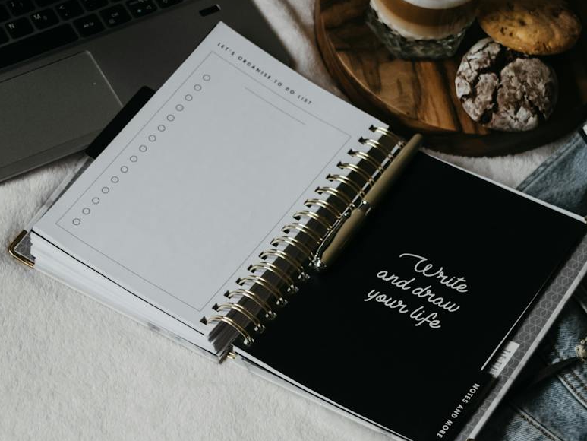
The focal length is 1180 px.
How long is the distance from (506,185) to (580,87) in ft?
0.34

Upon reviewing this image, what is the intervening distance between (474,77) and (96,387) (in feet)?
1.19

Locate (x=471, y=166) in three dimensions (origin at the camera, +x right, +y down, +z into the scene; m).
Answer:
(0.14, -0.04, 0.93)

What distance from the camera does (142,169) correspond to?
86 cm

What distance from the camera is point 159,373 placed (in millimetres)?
842

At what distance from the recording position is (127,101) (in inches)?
35.5

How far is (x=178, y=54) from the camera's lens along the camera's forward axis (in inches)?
36.4

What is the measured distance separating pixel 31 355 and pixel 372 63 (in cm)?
34

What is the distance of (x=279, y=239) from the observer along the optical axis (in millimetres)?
849

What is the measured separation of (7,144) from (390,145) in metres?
0.29

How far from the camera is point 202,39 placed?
93 cm

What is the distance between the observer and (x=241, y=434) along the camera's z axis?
0.83 metres

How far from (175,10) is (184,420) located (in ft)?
1.07

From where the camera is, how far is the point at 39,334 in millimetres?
843

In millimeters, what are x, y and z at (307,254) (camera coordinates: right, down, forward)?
(10, 24, 848)

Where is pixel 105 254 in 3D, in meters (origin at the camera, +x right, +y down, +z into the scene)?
(-0.13, 0.02, 0.83)

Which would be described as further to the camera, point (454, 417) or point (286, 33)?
point (286, 33)

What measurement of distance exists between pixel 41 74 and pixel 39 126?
0.04m

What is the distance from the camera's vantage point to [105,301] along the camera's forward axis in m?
0.85
